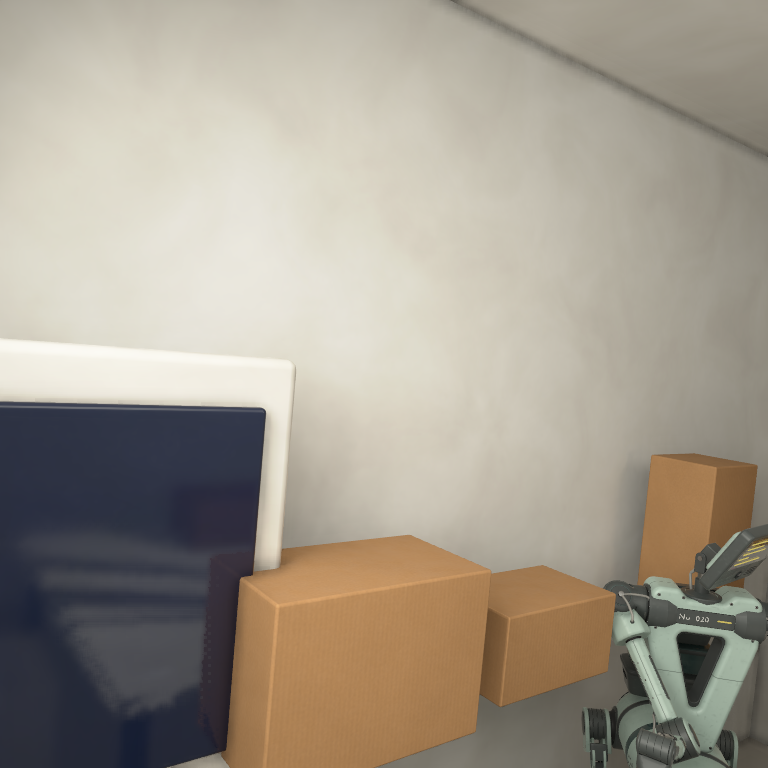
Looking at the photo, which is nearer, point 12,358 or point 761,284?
point 12,358

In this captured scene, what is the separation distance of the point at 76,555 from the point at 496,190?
4.708ft

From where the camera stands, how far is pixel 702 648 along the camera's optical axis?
6.743ft

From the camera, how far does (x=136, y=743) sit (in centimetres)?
117.4

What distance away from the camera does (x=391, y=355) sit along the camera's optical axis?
5.888ft

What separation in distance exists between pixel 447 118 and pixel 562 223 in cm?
52.9

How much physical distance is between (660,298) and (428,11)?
1.29 meters

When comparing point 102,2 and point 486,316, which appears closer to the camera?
point 102,2

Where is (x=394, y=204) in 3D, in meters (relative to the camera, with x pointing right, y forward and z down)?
(0.027, 1.756, -0.454)

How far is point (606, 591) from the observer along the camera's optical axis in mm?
1802

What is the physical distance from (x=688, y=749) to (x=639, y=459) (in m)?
1.07

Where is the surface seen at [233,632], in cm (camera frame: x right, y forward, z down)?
(-27.4, 126.2, 45.2)

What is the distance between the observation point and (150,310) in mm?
1422

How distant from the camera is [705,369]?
2693 mm

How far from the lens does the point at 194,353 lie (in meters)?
1.21

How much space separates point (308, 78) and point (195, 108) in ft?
0.95

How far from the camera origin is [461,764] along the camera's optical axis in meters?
2.09

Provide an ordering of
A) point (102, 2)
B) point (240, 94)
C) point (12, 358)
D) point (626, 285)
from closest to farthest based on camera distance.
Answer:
point (12, 358), point (102, 2), point (240, 94), point (626, 285)

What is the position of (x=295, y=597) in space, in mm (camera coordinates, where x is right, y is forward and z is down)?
(-151, 1185, 365)

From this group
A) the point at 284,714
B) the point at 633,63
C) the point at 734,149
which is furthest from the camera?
the point at 734,149

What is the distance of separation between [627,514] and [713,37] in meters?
1.53

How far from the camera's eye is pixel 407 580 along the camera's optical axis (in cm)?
132.4

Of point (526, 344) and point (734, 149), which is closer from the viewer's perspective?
point (526, 344)
